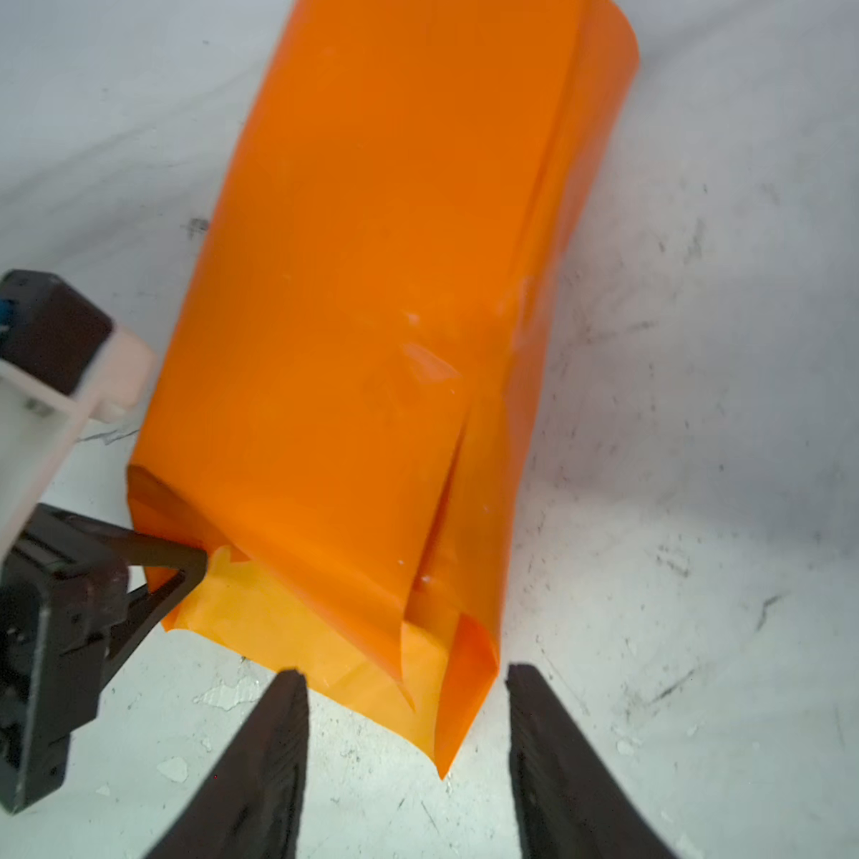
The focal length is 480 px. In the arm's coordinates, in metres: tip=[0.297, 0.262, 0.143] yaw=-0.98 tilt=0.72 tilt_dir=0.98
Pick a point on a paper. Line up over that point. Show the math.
Paper: at (353, 298)
Spot straight below the gripper: (453, 626)
Error right in the picture ~ -0.029 m
Error up in the picture ~ 0.099 m
Picture right, in the arm's axes = (cos(yaw), sin(yaw)) = (cos(-0.98), sin(-0.98)) = (0.557, -0.830)
Picture up, in the arm's axes = (-sin(yaw), cos(yaw)) = (0.830, 0.557)
Move = error right * picture right + error up * picture up = -0.029 * (0.557, -0.830) + 0.099 * (0.830, 0.557) = (0.066, 0.079) m
Goal = tip + move = (0.297, 0.262) + (0.066, 0.079) = (0.363, 0.341) m
Distance to move = sqrt(0.066**2 + 0.079**2) = 0.103 m
Lined up before moving (within 0.02 m)? 0.103 >= 0.02, so no
